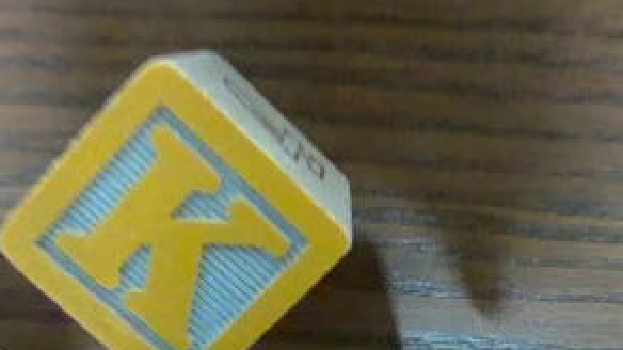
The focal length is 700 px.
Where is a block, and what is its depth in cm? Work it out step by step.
Position in the image: (180, 227)
Edges: (86, 130), (278, 315)
Span in the image = √((278 - 86)² + (315 - 130)²) = 267 px
Physical span ≈ 3.0 cm
Depth = focal length · physical span / span in the image = 700 · 3.0 / 267 = 7.9 cm
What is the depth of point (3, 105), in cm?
10.5
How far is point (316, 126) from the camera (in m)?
0.106
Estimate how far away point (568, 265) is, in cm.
11.2
